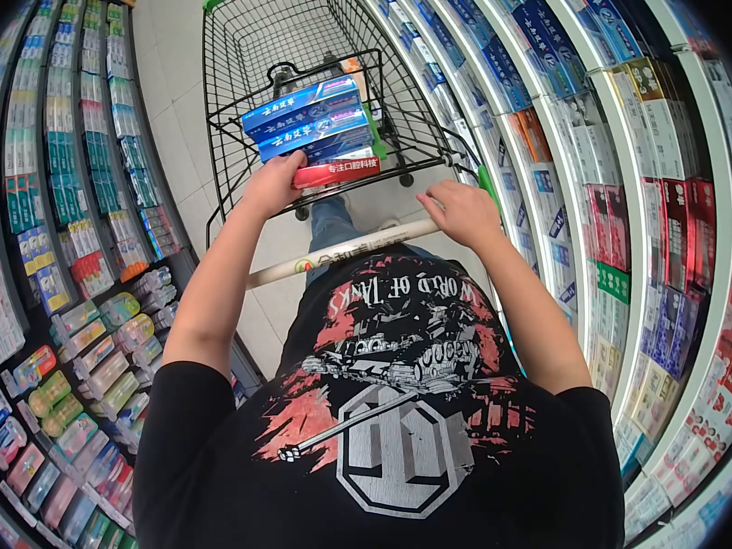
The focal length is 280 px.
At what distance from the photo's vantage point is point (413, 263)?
1.257 feet

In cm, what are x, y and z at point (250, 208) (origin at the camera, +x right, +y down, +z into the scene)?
(-17.2, -10.0, 39.0)

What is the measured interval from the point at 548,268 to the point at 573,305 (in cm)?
15.7

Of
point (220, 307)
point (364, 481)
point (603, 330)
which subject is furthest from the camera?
point (603, 330)

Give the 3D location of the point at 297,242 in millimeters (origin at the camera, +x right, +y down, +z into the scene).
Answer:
(-313, -147, 1254)

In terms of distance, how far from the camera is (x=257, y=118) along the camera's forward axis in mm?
434

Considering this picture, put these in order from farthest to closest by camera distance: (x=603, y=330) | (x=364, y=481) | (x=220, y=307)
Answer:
1. (x=603, y=330)
2. (x=220, y=307)
3. (x=364, y=481)

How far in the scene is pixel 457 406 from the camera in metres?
0.218

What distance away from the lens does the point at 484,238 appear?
38.5 centimetres

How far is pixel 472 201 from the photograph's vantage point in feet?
1.251

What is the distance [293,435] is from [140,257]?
1.280 m

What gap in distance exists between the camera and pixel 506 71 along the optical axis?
54.8 cm

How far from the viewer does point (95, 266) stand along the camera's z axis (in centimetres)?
68.8

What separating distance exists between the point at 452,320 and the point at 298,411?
0.186 metres

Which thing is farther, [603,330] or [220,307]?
[603,330]

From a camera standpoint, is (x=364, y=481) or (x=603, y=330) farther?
(x=603, y=330)

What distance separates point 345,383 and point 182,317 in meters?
0.225

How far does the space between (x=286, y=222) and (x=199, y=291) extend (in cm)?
99.0

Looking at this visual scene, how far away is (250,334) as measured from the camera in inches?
58.12

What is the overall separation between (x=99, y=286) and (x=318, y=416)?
1084 mm

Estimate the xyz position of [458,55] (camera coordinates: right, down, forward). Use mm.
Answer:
(322, -746, 707)

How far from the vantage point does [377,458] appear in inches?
6.61
